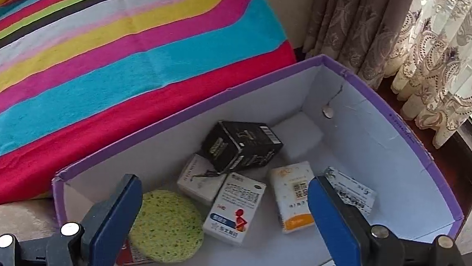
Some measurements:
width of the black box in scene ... 4.9 centimetres
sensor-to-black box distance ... 23.4 centimetres
